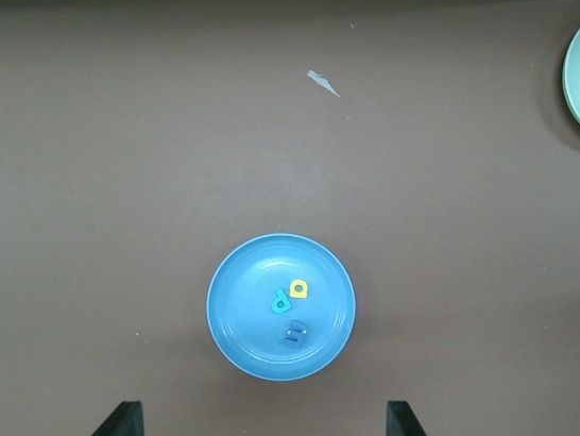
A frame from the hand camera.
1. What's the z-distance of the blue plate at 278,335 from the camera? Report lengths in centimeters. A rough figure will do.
The blue plate at 278,335 sits 57cm from the camera.
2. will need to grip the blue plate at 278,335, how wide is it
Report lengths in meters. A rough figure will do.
The blue plate at 278,335 is approximately 0.20m in width.
